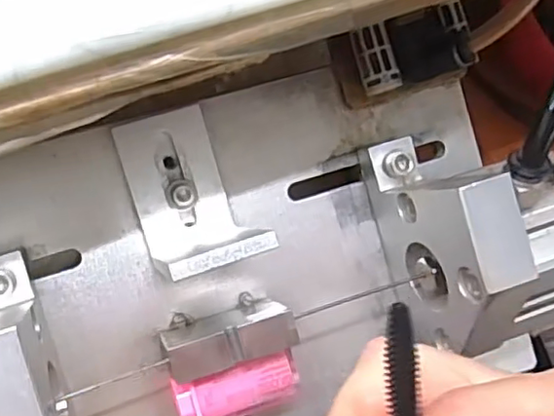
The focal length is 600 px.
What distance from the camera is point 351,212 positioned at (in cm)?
27.0

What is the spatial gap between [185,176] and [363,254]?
87 millimetres

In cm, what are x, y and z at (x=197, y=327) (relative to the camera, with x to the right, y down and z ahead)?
(-3.3, 4.9, 24.4)

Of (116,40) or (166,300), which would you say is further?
(166,300)

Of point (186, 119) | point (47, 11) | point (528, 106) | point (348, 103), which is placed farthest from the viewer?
point (528, 106)

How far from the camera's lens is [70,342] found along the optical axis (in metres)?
0.23

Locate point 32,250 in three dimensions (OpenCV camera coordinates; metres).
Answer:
(-0.099, 0.017, 0.231)

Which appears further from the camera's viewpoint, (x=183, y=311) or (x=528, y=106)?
(x=528, y=106)

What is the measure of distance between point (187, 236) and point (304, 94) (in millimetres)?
81

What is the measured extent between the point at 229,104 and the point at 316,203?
0.06 m

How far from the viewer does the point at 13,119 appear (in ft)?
0.53

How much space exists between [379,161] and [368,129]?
0.062ft

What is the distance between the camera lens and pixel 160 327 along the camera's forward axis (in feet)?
0.80

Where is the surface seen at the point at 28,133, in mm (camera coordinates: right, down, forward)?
(-74, -22, 169)

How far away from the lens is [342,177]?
0.27 metres

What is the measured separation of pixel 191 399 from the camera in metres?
0.23

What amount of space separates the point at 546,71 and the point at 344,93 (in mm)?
128

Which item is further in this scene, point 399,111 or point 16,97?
point 399,111

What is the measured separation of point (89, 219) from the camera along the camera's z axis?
0.779 feet

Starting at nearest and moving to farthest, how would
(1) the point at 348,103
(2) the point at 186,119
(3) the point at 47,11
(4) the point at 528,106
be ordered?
1. (3) the point at 47,11
2. (2) the point at 186,119
3. (1) the point at 348,103
4. (4) the point at 528,106

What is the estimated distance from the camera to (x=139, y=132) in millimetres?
236

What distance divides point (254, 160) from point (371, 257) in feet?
0.22

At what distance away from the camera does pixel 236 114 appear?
0.26 meters
